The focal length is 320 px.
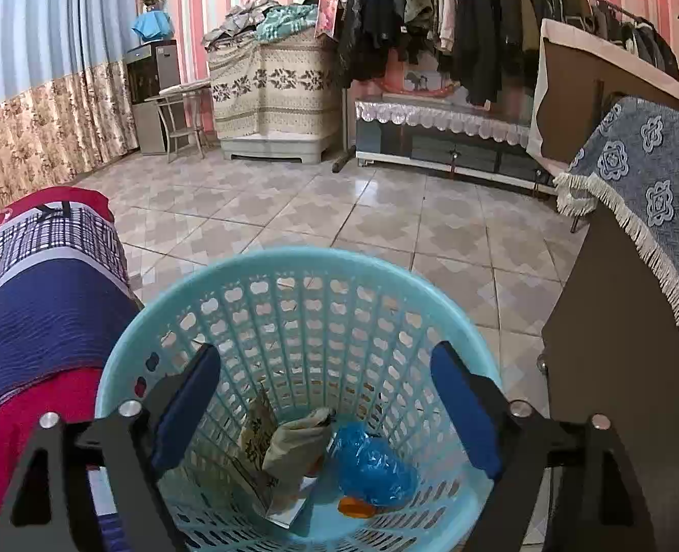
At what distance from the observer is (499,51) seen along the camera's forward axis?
110.6 centimetres

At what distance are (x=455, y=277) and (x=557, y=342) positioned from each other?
1.484 feet

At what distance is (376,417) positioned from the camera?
327 millimetres

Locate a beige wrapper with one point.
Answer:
(292, 450)

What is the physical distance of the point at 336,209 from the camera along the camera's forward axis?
138.9cm

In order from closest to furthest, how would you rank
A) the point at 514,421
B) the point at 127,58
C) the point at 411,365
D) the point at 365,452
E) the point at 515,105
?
the point at 514,421, the point at 365,452, the point at 411,365, the point at 515,105, the point at 127,58

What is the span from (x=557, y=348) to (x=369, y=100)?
1592 mm

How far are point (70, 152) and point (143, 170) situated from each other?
31.02 inches

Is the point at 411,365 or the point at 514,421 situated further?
the point at 411,365

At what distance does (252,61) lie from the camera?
1475mm

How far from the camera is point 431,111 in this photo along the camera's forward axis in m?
1.505

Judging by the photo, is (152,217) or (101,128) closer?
(152,217)

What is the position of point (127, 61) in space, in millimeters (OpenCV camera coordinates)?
(-1829, -1840, 1781)

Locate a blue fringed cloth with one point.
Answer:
(665, 209)

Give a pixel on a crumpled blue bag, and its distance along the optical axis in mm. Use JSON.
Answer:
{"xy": [377, 465], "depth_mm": 216}

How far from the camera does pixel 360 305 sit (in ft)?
0.887

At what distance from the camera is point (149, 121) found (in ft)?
6.896

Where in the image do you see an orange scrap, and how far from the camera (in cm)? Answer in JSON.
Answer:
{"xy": [354, 506], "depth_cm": 27.5}

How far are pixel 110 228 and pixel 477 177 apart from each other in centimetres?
182.5

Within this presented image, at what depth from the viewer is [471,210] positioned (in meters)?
1.408

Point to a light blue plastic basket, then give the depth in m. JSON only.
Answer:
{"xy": [272, 291], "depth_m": 0.272}

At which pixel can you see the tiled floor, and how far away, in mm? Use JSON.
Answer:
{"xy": [323, 214], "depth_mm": 1350}

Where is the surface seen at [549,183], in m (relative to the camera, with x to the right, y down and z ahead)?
(1.257, -0.525, 1.508)
